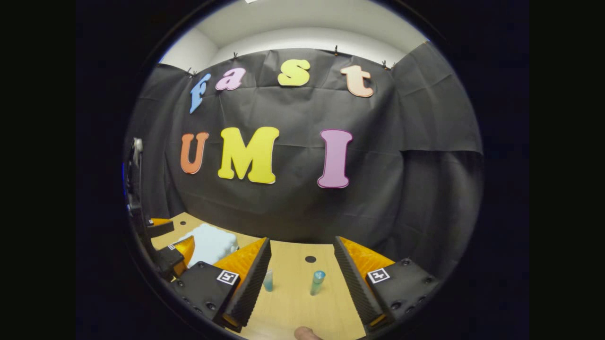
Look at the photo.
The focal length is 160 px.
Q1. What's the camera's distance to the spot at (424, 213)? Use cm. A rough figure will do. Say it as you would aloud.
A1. Fifty-six centimetres.

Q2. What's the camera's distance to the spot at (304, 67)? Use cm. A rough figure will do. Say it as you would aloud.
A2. Sixty-nine centimetres.

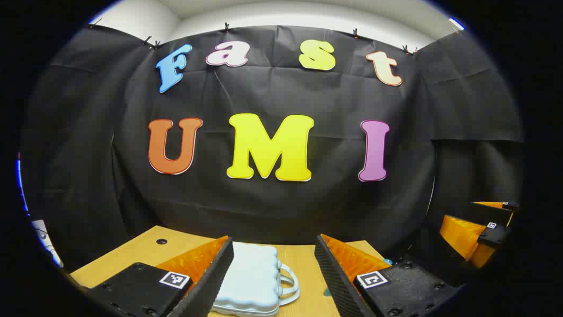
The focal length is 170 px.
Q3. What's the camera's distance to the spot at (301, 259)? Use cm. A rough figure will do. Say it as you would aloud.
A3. Fifty-six centimetres.

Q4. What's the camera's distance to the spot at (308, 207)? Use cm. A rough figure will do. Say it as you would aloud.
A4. Sixty-seven centimetres.

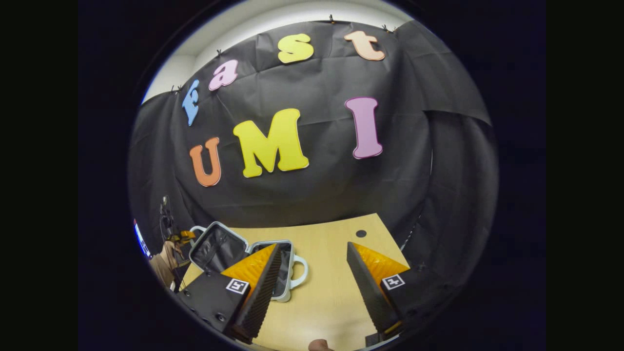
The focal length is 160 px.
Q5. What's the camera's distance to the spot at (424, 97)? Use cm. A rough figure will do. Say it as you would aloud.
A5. Fifty-seven centimetres.

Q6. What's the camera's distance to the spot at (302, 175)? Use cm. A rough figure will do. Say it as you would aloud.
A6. Seventy-three centimetres.

